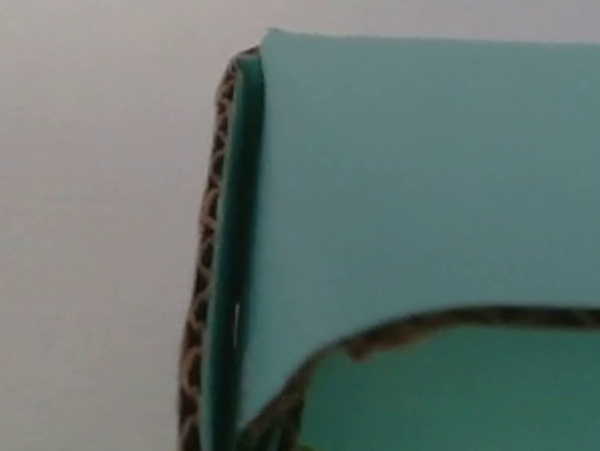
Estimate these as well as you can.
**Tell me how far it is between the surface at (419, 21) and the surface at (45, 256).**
9.4 centimeters

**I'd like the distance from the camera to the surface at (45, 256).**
14.5 centimeters

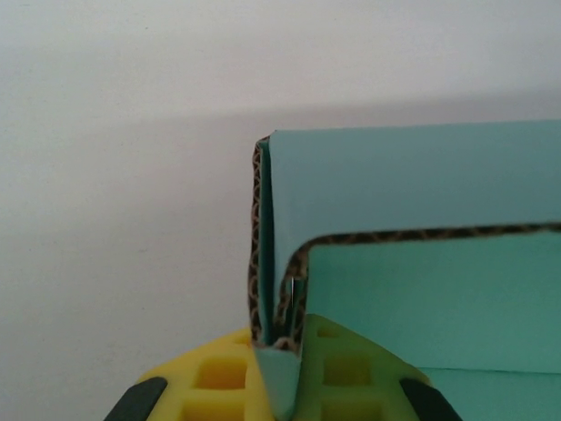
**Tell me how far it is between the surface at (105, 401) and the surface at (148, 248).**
5.6 centimeters

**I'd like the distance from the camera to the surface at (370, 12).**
21.4 centimeters

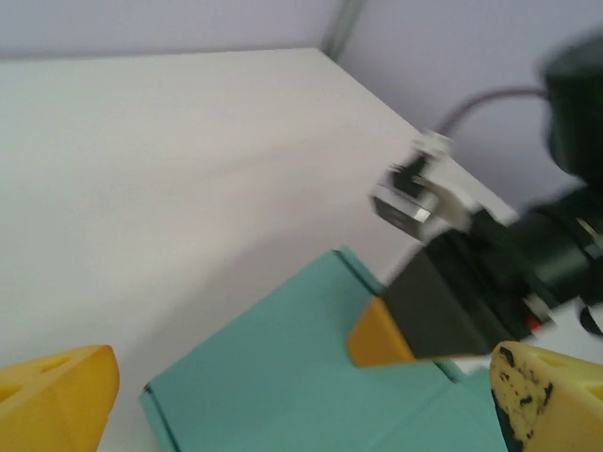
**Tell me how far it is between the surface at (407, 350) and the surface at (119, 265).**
23.6 centimeters

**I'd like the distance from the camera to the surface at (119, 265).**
30.5 centimeters

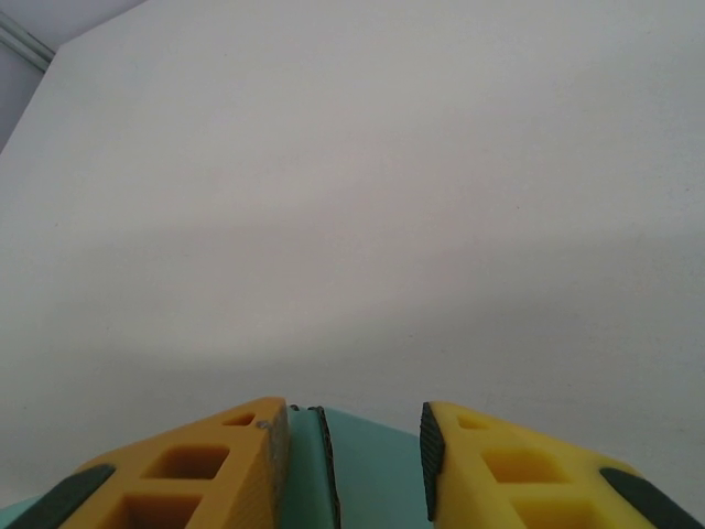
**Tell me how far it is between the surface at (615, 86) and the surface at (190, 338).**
27.2 centimeters

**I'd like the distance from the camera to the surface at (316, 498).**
9.1 centimeters

